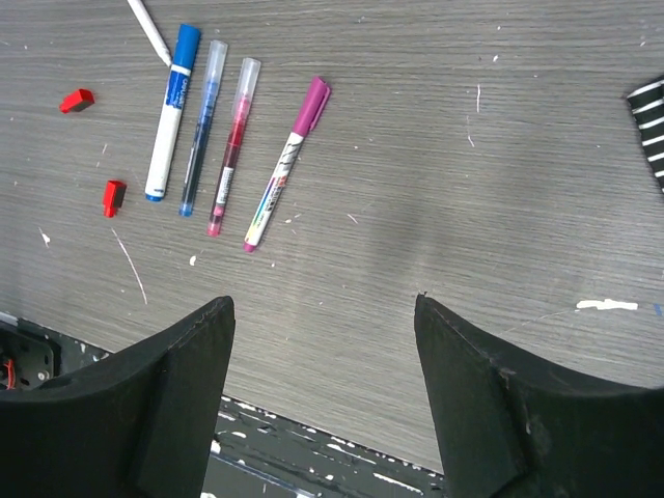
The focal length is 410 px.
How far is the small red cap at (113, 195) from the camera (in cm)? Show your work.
Actual span: about 3.5 cm
Opposite edges: (108, 216), (117, 180)
Span in the image = sqrt((117 - 108)^2 + (216 - 180)^2) = 37 px
Depth = focal length * actual span / span in the image = 410 * 3.5 / 37 = 38.8 cm
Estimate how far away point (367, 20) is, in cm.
27.5
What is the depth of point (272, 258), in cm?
32.7
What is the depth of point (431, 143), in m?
0.271
